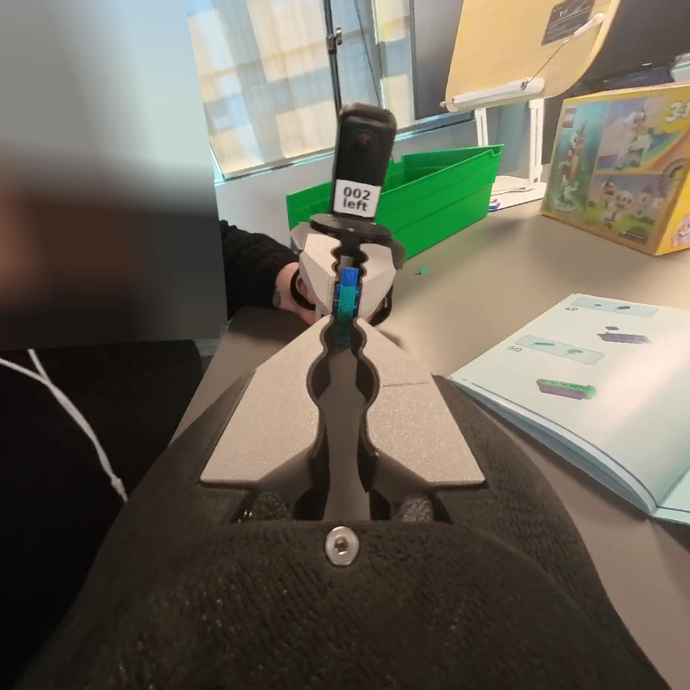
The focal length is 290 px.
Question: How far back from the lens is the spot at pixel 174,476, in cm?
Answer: That's 6.5 centimetres.

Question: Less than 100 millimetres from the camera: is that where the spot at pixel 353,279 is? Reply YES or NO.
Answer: NO.

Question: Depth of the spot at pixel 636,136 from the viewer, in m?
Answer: It's 0.297 metres away.

